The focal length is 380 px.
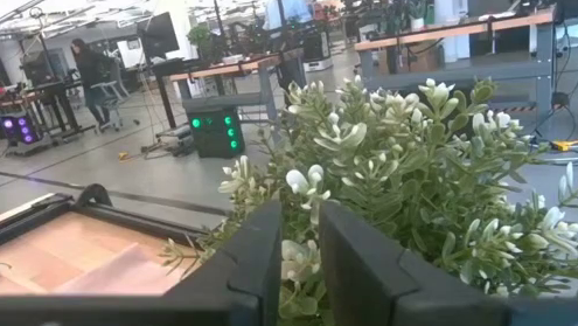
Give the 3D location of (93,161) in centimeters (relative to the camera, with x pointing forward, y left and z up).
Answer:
(419.5, 222.9, 1.3)

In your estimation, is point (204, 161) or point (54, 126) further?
point (54, 126)

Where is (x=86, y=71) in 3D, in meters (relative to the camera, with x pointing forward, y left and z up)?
(4.569, 2.525, 1.138)

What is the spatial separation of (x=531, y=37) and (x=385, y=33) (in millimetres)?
986

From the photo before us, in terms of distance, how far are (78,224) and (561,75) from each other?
459.7 centimetres

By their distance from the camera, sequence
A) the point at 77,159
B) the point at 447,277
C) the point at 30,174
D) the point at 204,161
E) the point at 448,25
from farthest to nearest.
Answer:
the point at 77,159
the point at 30,174
the point at 204,161
the point at 448,25
the point at 447,277

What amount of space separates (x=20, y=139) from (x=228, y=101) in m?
3.056

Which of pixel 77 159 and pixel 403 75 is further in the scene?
pixel 77 159

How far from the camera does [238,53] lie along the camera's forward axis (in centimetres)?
365.1

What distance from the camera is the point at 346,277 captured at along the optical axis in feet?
0.281

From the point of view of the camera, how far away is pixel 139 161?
12.851ft

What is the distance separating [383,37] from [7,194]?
3515 mm

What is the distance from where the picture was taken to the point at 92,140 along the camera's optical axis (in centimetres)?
508.4

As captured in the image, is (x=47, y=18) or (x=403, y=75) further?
(x=47, y=18)

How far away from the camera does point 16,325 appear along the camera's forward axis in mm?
33

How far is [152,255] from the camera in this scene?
0.507 metres

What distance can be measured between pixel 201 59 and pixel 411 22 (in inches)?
77.19

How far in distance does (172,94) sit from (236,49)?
1.165 metres

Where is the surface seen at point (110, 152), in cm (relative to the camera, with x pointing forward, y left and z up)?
(445.5, 216.2, 12.7)

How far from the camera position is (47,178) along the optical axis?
12.337 ft

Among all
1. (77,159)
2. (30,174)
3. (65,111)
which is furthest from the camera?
(65,111)

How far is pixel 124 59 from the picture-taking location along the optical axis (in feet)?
15.042

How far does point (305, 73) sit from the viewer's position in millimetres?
3599
